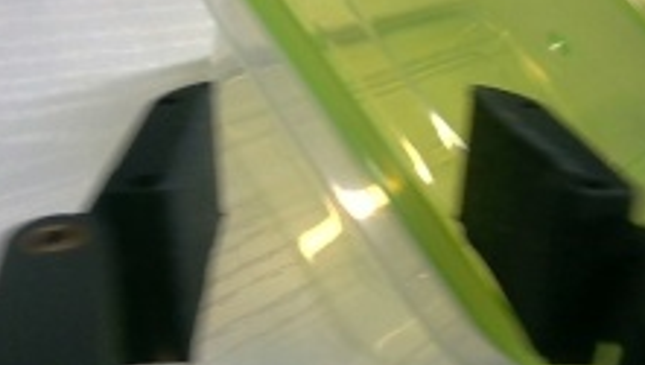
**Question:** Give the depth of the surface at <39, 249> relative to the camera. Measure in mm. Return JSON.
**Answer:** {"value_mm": 71}

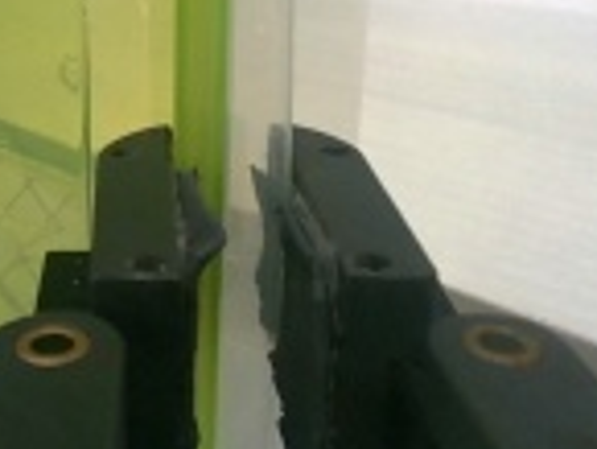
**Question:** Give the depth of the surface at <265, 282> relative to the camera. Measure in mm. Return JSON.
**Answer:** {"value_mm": 96}

